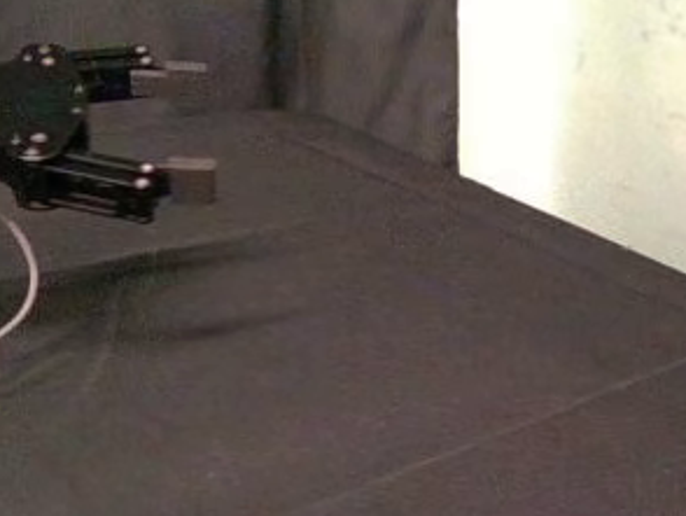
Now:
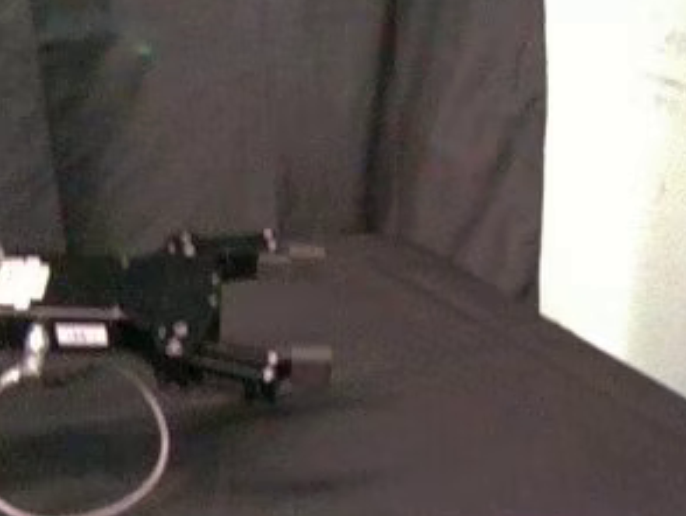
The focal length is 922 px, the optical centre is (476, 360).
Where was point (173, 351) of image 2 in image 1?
[29, 158]
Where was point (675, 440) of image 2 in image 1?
[599, 276]
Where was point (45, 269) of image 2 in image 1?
out of view
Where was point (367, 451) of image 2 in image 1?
[270, 298]
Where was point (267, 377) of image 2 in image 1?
[140, 186]
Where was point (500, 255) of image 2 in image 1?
[416, 130]
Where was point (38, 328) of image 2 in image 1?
out of view
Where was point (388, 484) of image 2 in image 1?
[293, 326]
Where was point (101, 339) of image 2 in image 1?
out of view
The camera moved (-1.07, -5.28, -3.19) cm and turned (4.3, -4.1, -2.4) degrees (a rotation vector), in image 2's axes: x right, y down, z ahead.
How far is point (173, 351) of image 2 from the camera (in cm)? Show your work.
Same point in image 1: (29, 158)
Lens distortion: small
Corrected for the turn = (29, 158) rotated by (-4.3, 4.1, 2.4) degrees = (120, 218)
Shift in y = 218 - 351 = -133 px
Pixels from centre = 218 - 360 = -142 px
Depth = (focal length * move down - pixels from centre * move ahead) / shift = (922 * (-5.28) - (-142) * (-3.19)) / (-133) = (-4868.16 - 452.98) / (-133) = -5321.14 / (-133) = 40.0 cm
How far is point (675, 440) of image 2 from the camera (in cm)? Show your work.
Same point in image 1: (599, 276)
Lens distortion: small
Corrected for the turn = (599, 276) rotated by (-4.3, 4.1, 2.4) degrees = (668, 351)
Shift in y = 351 - 440 = -89 px
Pixels from centre = 351 - 360 = -9 px
Depth = (focal length * move down - pixels from centre * move ahead) / shift = (922 * (-5.28) - (-9) * (-3.19)) / (-89) = (-4868.16 - 28.71) / (-89) = -4896.87 / (-89) = 55.0 cm
